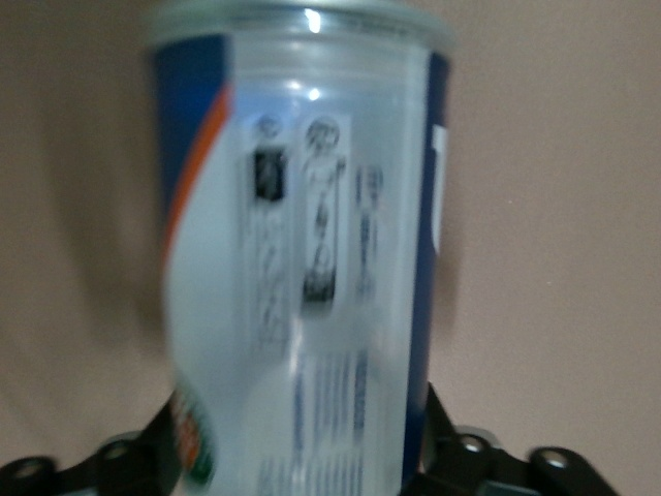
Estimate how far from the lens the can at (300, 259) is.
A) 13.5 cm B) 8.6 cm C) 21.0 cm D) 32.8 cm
B
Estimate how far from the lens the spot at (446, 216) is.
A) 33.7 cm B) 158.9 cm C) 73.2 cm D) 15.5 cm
D
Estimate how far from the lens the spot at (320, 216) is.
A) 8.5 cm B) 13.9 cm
A
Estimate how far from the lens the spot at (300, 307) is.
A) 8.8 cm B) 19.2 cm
A
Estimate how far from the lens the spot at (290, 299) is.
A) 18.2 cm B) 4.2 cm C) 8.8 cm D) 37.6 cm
C
